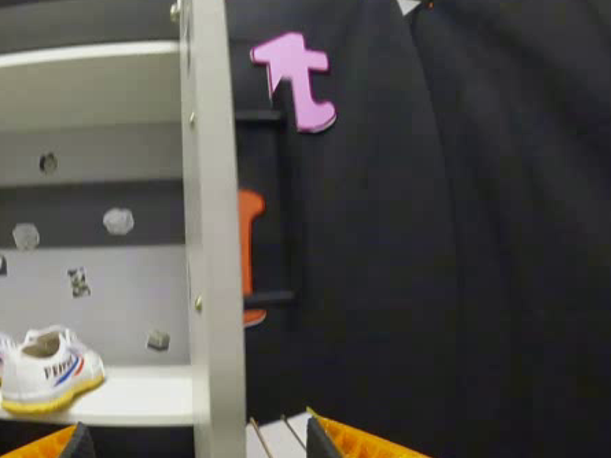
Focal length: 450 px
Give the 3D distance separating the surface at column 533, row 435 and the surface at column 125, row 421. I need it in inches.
Around 31.5 inches, point to point.
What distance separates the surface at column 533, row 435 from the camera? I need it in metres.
It's roughly 0.727 metres from the lens.
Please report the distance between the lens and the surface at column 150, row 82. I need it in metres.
0.543 metres.
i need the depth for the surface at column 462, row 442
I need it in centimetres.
It's about 89.3 centimetres away.
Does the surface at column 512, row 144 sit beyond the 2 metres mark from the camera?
no
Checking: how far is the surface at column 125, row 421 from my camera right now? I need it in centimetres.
37.6 centimetres, roughly.
